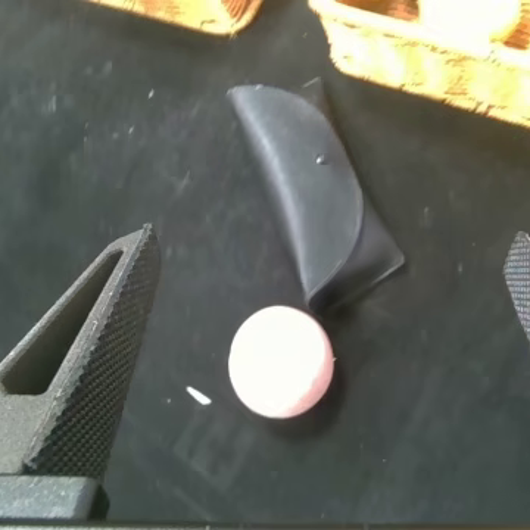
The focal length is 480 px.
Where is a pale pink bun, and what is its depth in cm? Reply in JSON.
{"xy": [281, 352], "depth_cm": 29.0}
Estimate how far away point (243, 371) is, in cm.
29.6
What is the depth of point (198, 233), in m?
0.378
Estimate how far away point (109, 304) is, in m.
0.100
